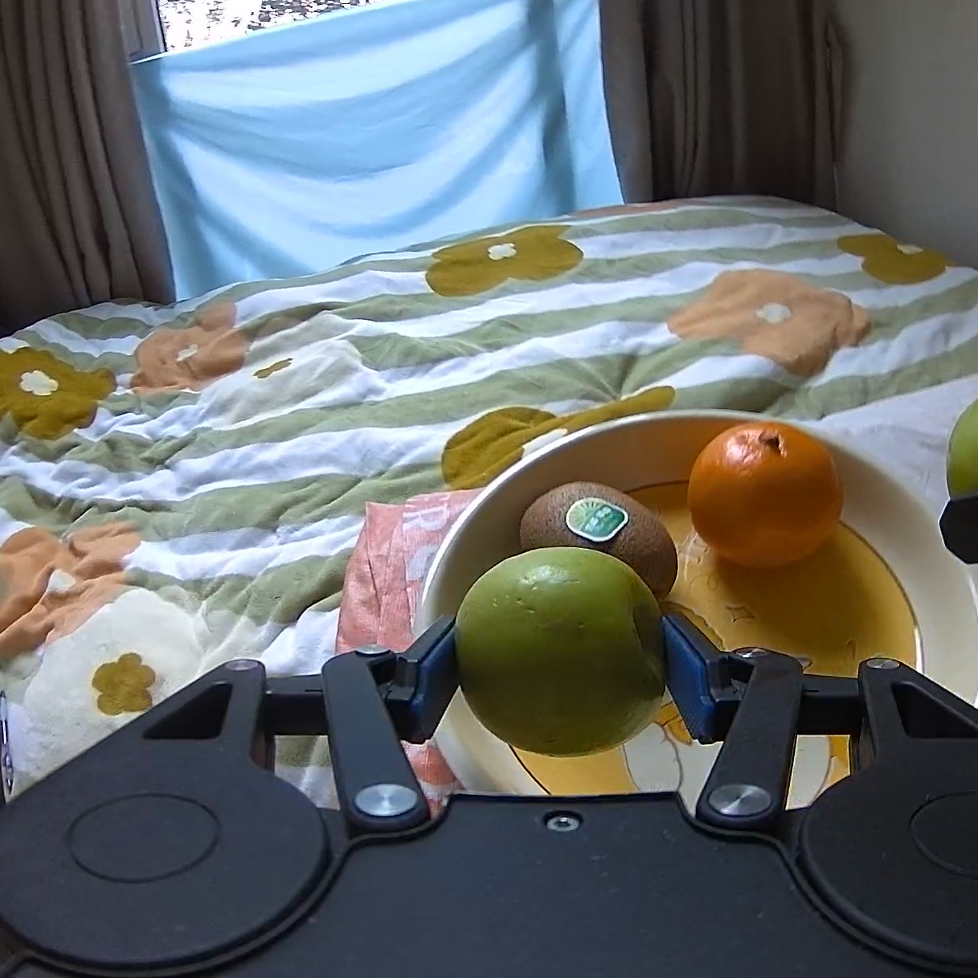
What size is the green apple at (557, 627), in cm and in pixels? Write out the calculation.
Real size ≈ 4.6 cm
Edge pixels: (552, 548), (567, 755)
Size in the image = sqrt((567 - 552)^2 + (755 - 548)^2) = 208 px
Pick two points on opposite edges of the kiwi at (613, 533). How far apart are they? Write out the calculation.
Real size ≈ 5.7 cm
Edge pixels: (530, 505), (676, 555)
Size in the image = sqrt((676 - 530)^2 + (555 - 505)^2) = 154 px
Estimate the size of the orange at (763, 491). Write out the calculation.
Real size ≈ 5.5 cm
Edge pixels: (742, 424), (785, 563)
Size in the image = sqrt((785 - 742)^2 + (563 - 424)^2) = 145 px
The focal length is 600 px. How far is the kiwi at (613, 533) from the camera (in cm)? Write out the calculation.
Depth = focal length * real size / size in the image = 600 * 5.7 / 154 = 22.2 cm
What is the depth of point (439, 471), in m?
0.620
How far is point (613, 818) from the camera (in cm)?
6.1
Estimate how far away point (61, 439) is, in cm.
67.8
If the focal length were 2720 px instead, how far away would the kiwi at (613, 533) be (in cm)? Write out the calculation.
Depth = focal length * real size / size in the image = 2720 * 5.7 / 154 = 100.7 cm
